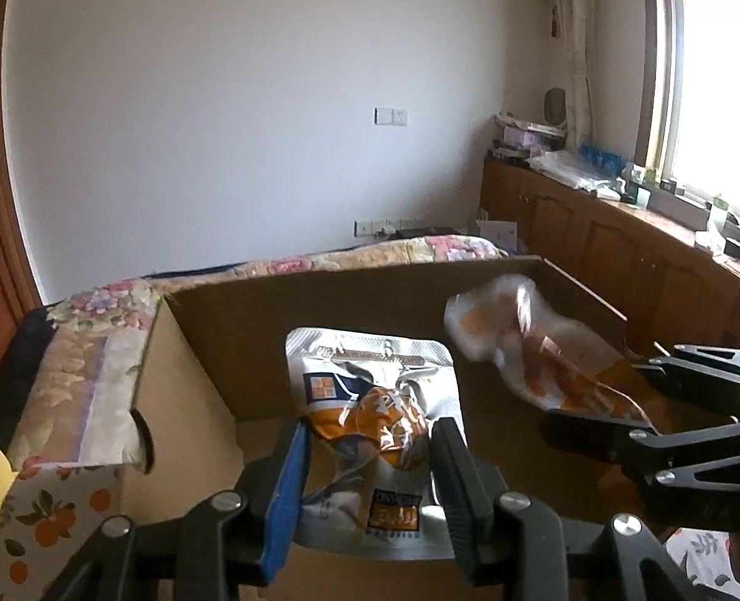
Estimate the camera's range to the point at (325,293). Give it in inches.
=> 10.3 inches
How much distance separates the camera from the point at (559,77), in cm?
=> 176.1 centimeters
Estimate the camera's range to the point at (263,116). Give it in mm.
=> 1561 millimeters
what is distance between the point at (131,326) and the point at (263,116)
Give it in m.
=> 1.183 meters
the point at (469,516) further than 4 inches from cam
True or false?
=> False
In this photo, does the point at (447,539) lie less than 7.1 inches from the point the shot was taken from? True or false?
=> True
